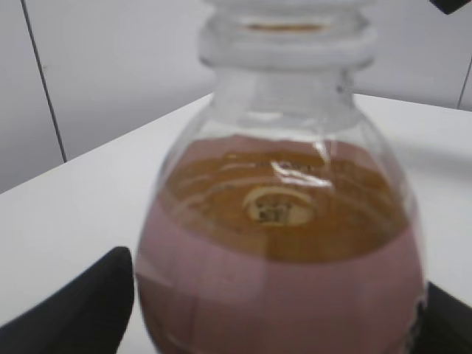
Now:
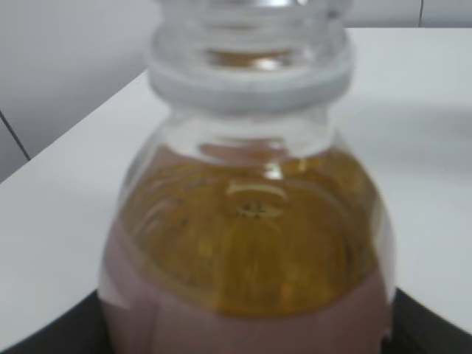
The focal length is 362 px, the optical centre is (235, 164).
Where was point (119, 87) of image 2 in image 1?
[160, 107]
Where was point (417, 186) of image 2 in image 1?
[452, 242]
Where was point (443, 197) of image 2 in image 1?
out of view
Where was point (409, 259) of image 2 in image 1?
hidden
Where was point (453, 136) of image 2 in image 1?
out of view
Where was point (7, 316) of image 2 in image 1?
[21, 293]
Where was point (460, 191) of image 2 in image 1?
out of view
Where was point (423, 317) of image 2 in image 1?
on the gripper
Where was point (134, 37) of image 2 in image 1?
[184, 65]
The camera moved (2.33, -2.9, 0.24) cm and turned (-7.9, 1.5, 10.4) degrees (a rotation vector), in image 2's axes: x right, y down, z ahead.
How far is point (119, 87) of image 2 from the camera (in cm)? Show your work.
Match in image 1: (160, 107)
Lens distortion: small
With the camera's turn undone = (160, 107) rotated by (7.9, -1.5, -10.4) degrees = (134, 70)
Shift in y = 70 - 87 = -17 px
Pixels from centre = 70 - 164 = -94 px
Depth = (focal length * move down - pixels from centre * move ahead) / shift = (362 * (-2.9) - (-94) * 0.24) / (-17) = (-1049.8 - (-22.56)) / (-17) = -1027.24 / (-17) = 60.4 cm
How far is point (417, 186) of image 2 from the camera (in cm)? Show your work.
Match in image 1: (452, 242)
Lens distortion: small
With the camera's turn undone = (452, 242) rotated by (7.9, -1.5, -10.4) degrees = (442, 152)
Shift in y = 152 - 186 = -34 px
Pixels from centre = 152 - 164 = -12 px
Depth = (focal length * move down - pixels from centre * move ahead) / shift = (362 * (-2.9) - (-12) * 0.24) / (-34) = (-1049.8 - (-2.88)) / (-34) = -1046.92 / (-34) = 30.8 cm
